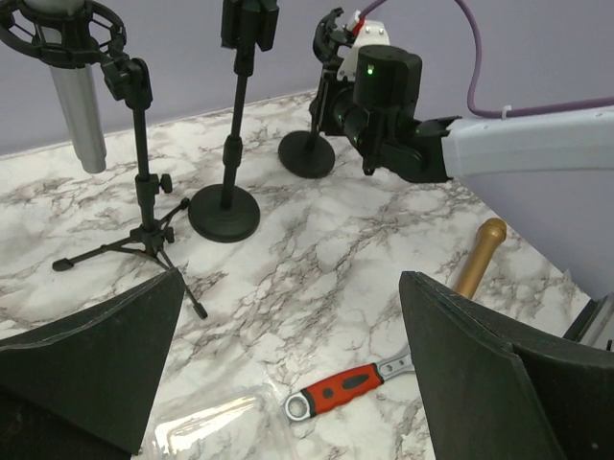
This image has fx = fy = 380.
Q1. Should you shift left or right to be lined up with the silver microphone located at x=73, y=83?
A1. left

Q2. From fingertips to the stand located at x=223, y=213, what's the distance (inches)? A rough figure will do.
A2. about 17 in

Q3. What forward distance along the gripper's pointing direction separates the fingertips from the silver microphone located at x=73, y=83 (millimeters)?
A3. about 239 mm

